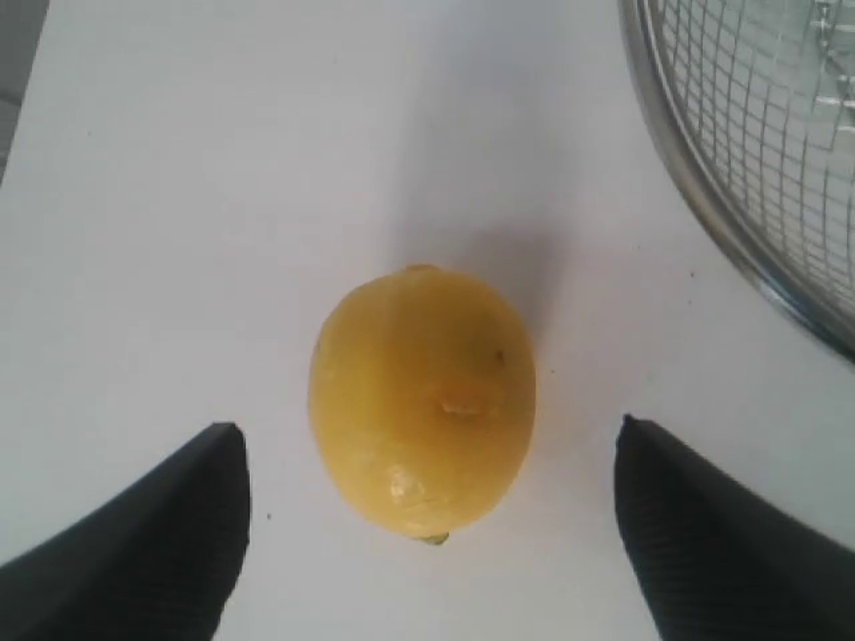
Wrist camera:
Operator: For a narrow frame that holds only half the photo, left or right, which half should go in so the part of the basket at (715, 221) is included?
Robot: Right.
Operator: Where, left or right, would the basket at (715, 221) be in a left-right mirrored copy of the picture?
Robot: Left.
